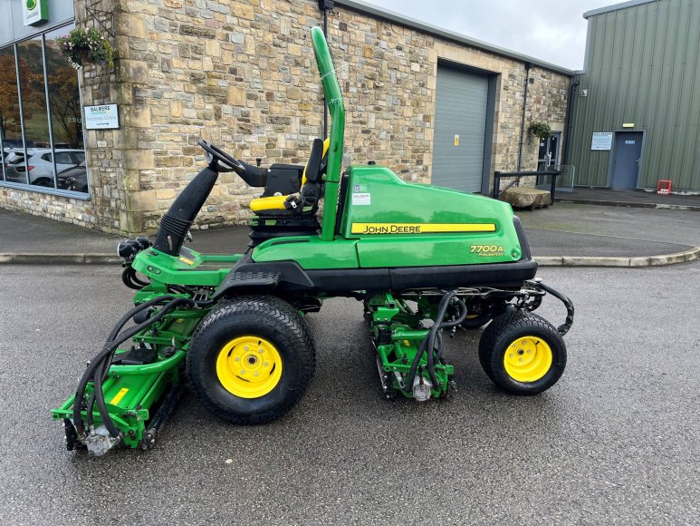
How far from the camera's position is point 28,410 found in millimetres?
3275

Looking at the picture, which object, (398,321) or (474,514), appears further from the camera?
(398,321)

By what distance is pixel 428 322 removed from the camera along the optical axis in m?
4.84

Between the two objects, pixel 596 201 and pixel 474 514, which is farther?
pixel 596 201

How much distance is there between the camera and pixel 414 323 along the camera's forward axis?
3832mm

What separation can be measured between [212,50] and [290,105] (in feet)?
6.17

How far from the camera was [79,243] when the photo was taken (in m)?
8.37

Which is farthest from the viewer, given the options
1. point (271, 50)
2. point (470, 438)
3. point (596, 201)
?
point (596, 201)

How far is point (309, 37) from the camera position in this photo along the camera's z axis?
33.3ft

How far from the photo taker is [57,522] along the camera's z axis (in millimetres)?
2301

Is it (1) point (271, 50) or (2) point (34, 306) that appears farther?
(1) point (271, 50)

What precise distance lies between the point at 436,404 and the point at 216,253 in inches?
200

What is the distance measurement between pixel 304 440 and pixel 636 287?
17.5 ft

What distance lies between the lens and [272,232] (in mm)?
3727

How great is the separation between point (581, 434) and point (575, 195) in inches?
638

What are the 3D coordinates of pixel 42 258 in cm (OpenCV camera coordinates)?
(-458, -7, 761)

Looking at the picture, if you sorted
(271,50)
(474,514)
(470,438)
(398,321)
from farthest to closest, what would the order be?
(271,50) > (398,321) > (470,438) > (474,514)

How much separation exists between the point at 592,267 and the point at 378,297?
17.8ft

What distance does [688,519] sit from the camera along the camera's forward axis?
7.68ft

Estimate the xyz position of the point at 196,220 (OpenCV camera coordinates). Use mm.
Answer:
(-2820, -776, 9422)

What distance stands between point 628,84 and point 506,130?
19.3 ft

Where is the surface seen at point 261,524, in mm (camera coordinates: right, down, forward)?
(-401, 1181, 2312)

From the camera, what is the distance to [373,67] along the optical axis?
38.3 ft
